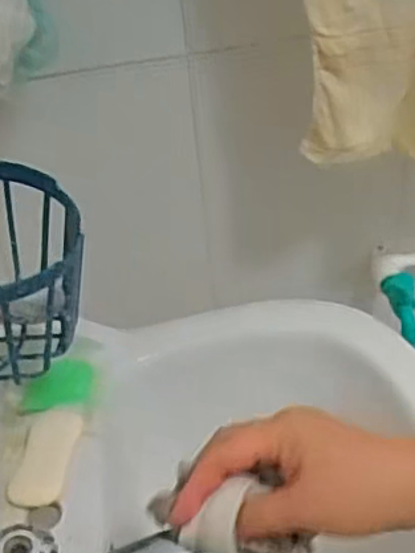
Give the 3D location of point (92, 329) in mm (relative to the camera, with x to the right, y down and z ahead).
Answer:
(-103, 48, 681)

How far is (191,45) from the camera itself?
79.9 centimetres

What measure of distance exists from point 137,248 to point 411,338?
1.190 ft

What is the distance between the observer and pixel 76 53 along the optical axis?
0.758 m

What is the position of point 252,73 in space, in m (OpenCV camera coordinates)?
(0.049, -0.220, 0.825)

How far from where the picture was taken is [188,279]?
3.346ft

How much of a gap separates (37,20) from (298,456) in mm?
410

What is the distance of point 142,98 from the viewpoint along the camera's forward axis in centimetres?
82.5

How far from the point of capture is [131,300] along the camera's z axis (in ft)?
3.323

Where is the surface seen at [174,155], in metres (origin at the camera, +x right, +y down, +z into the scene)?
(-0.039, -0.141, 0.892)

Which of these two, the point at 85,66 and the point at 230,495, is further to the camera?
the point at 85,66

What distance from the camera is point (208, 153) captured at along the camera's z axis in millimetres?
895

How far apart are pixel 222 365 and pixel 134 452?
10.6cm

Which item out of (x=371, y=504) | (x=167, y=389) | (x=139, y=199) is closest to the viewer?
(x=371, y=504)

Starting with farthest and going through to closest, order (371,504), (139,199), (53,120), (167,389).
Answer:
(139,199) → (53,120) → (167,389) → (371,504)

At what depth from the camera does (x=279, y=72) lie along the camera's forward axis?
0.826 m

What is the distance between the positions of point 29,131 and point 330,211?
1.297 feet

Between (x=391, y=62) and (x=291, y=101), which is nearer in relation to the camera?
(x=391, y=62)

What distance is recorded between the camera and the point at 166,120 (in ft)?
2.797

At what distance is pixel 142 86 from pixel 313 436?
1.702 ft

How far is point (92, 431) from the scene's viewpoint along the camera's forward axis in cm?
61.4

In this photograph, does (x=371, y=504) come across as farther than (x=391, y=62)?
No

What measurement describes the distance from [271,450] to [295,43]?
1.721 feet
